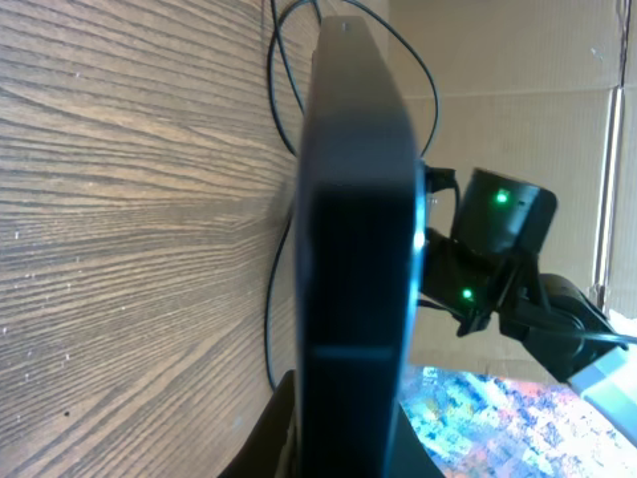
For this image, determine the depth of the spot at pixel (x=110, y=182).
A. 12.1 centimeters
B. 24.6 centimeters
B
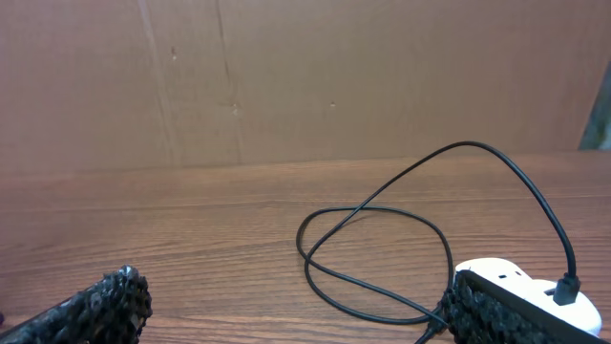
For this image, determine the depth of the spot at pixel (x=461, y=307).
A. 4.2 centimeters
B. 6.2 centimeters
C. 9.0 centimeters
C
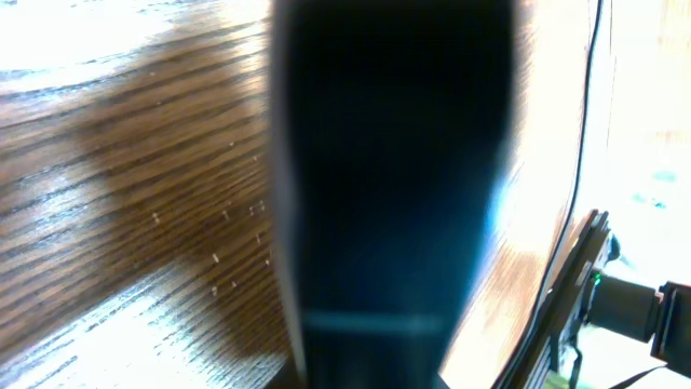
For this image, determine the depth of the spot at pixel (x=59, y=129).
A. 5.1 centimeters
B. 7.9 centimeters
B
